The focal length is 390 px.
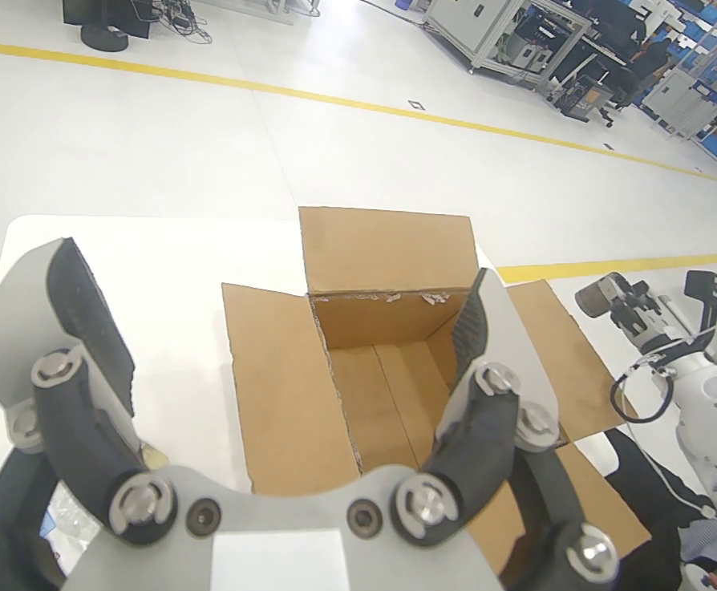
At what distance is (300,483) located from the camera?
1.083 ft

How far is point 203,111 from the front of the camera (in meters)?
1.817

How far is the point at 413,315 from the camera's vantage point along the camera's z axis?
61.2 centimetres

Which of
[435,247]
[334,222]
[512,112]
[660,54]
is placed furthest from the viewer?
[660,54]

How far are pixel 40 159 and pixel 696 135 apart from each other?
29.725ft

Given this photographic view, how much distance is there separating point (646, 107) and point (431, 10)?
4.725 m

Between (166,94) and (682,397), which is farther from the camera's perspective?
(166,94)

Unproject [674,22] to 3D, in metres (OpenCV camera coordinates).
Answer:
(4.129, -3.476, 4.882)

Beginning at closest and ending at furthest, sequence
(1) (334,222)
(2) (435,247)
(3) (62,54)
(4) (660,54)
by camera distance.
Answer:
(1) (334,222) < (2) (435,247) < (3) (62,54) < (4) (660,54)

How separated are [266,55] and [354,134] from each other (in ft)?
3.014

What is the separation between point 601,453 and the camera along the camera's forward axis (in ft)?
2.589

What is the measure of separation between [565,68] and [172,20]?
449.4 centimetres

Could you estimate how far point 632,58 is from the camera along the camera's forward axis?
4392 millimetres

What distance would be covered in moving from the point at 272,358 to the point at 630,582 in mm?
842

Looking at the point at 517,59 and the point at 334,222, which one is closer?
the point at 334,222

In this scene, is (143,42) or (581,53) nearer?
(143,42)

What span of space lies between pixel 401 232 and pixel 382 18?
181.93 inches

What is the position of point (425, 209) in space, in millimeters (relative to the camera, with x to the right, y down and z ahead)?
(376, -485, 2207)

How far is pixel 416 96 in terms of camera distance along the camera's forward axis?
3122 millimetres

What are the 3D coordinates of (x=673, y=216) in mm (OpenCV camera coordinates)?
(3100, -773, 4074)

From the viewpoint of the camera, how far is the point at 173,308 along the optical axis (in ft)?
1.825

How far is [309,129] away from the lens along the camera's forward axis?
2152mm

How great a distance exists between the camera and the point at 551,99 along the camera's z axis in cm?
475.0
